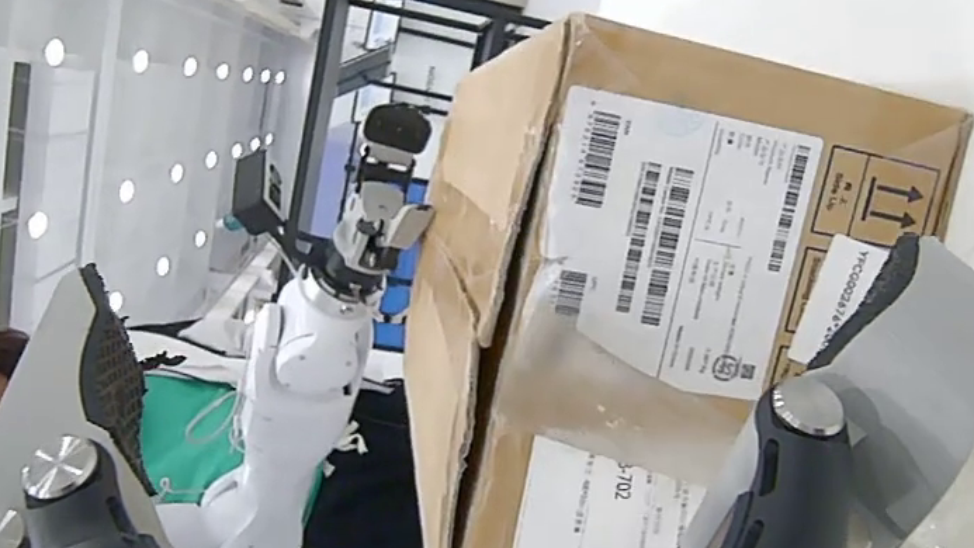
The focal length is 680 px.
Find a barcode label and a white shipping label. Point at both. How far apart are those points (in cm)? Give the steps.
Barcode label: pixel (603, 124), depth ≈ 22.8 cm
White shipping label: pixel (678, 217), depth ≈ 23.6 cm
Gap across the image ≈ 4.2 cm
Depth gap = 23.6 - 22.8 = 0.8 cm
Straight-line distance = √(gap across the image² + depth gap²) = √(4.2² + 0.8²) = 4.3 cm
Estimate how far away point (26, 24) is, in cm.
515.1
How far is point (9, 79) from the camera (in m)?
5.125
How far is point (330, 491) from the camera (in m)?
1.028
